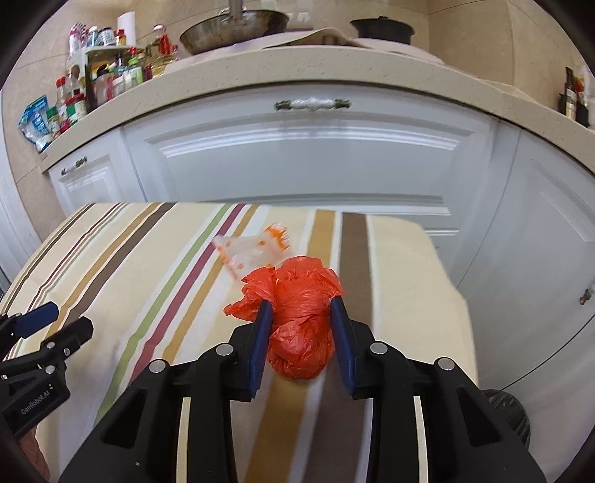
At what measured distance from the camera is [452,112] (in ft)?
1.002

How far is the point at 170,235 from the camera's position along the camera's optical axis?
0.854 feet

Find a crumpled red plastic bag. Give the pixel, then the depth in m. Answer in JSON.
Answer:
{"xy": [301, 327], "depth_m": 0.107}

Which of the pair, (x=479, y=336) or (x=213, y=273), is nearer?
(x=213, y=273)

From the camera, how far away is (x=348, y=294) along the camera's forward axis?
18.2 centimetres

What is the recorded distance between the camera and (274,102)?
0.317 meters

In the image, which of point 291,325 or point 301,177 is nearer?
point 291,325

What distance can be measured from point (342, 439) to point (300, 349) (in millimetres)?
68

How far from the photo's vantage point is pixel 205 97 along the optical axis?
302 millimetres

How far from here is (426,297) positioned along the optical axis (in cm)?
17.3

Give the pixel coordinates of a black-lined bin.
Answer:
(510, 415)

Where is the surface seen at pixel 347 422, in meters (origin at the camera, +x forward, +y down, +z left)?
(0.106, 0.103, -0.028)

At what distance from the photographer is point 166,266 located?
0.710ft

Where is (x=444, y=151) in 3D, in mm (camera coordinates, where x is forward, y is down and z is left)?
(365, -201, -292)

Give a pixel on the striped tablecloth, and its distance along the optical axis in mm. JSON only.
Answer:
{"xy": [111, 260], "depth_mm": 228}

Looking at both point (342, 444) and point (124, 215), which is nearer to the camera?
point (342, 444)

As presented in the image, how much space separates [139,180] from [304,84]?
0.402 metres

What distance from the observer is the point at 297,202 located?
45.9 centimetres

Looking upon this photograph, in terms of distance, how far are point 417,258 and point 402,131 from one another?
27.5cm

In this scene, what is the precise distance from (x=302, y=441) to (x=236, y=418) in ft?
0.139
